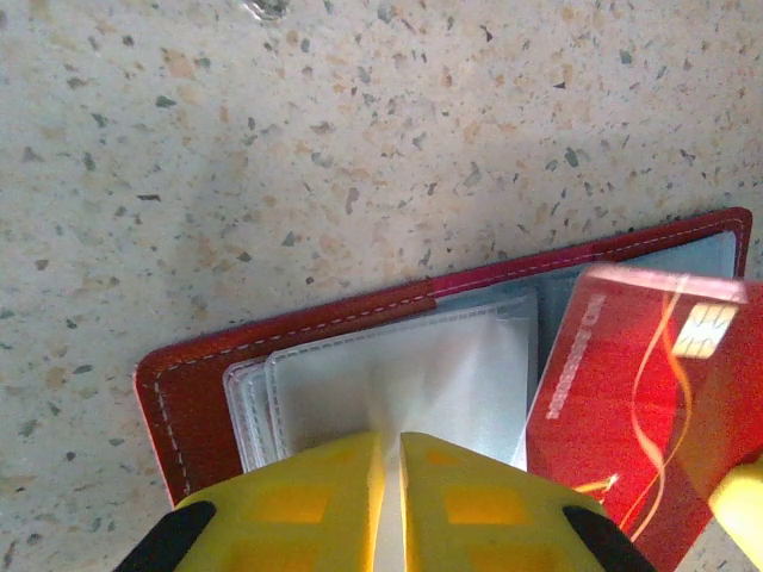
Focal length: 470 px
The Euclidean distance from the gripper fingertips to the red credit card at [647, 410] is 5 cm.
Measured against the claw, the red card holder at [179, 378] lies left.
